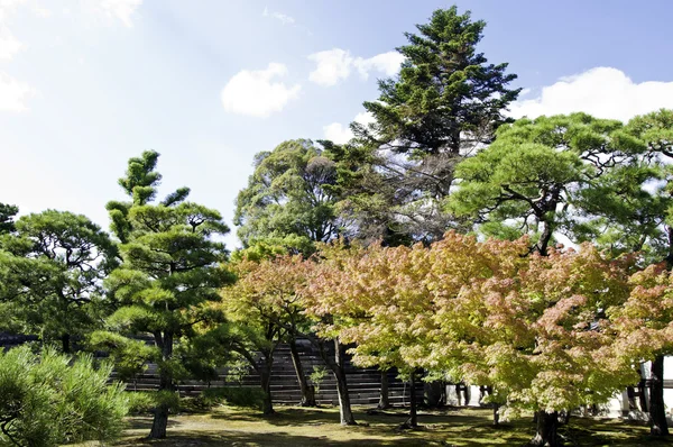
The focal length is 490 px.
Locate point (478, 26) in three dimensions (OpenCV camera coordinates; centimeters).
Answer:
(709, -984, 2461)

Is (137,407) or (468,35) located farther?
(468,35)

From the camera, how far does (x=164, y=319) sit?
10953mm

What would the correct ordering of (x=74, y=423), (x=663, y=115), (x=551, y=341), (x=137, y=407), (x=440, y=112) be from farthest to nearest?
(x=440, y=112)
(x=663, y=115)
(x=137, y=407)
(x=551, y=341)
(x=74, y=423)

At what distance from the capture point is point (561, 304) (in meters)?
7.95

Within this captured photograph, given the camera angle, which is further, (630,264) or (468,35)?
(468,35)

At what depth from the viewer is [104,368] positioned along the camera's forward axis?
5.77 meters

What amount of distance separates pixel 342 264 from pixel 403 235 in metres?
8.90

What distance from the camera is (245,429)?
13.8 m

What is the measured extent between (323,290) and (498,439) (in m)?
5.54

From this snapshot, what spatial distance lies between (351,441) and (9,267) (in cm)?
947

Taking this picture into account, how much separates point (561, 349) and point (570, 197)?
5751 mm

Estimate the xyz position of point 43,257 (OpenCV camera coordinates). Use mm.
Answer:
(-7752, 904, 13016)

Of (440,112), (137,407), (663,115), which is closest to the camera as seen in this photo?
(137,407)

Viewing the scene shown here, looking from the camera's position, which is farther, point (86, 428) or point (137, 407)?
point (137, 407)

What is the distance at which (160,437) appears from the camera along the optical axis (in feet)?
37.2

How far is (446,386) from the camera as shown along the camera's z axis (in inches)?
854

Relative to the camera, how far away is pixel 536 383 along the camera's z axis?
749 cm

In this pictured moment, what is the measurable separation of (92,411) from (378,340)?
5.94m

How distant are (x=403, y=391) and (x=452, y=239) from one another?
13.6 meters

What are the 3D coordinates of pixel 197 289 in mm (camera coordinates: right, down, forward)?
(-3301, 1564, 11734)

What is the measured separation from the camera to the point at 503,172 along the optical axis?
39.1ft

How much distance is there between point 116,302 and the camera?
41.5ft
